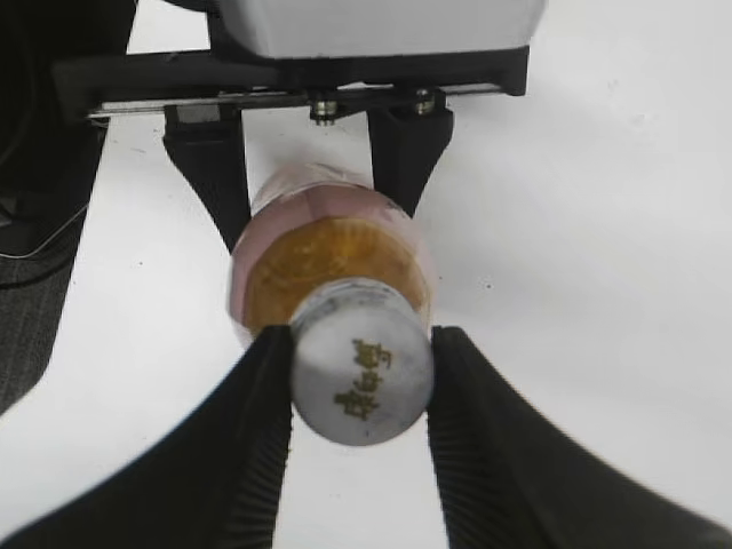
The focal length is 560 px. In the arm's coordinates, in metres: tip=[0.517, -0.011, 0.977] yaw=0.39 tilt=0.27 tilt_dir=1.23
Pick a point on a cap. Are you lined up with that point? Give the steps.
Cap: pixel (363, 381)
Where the gripper would land: (363, 371)
Error right in the picture ≈ -0.003 m
Error up in the picture ≈ 0.005 m
Picture right, in the arm's axes = (cos(yaw), sin(yaw)) = (cos(0.39), sin(0.39)) = (0.925, 0.380)
Picture up, in the arm's axes = (-sin(yaw), cos(yaw)) = (-0.380, 0.925)
Move = error right · picture right + error up · picture up = -0.003 · (0.925, 0.380) + 0.005 · (-0.380, 0.925) = (-0.005, 0.003) m
Target = tip + move = (0.517, -0.011) + (-0.005, 0.003) = (0.512, -0.008) m
Length of the move = √((-0.005)² + 0.003²) = 0.006 m
Lined up (within 0.02 m)? 0.006 < 0.02, so yes
